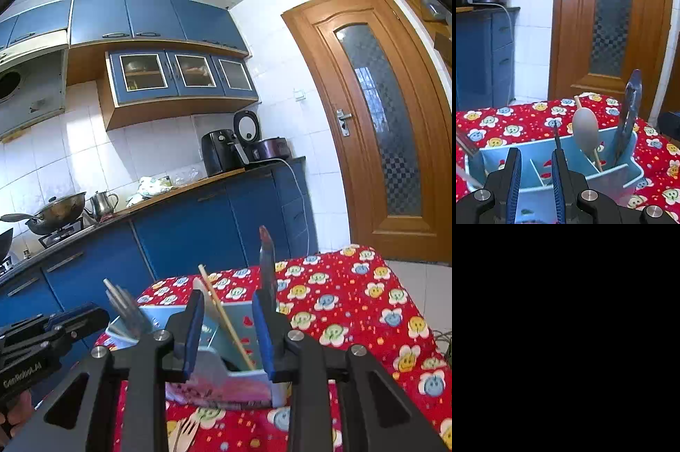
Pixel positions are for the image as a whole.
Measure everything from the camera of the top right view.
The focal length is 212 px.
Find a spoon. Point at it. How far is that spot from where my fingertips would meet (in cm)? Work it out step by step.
Where the fingertips would meet: at (537, 154), depth ~ 13.1 cm
Spoon: at (586, 131), depth ~ 21.3 cm
Forward = object depth - fingertip depth = 21.3 - 13.1 = 8.2 cm
Right of the fingertips ~ 5.0 cm
Down from the fingertips ~ -0.3 cm
Total distance = sqrt(forward**2 + right**2 + down**2) = sqrt(8.2**2 + 5.0**2 + (-0.3)**2) = 9.6 cm
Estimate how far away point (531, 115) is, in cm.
46.0
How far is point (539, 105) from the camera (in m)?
0.500
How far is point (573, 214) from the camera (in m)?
0.071
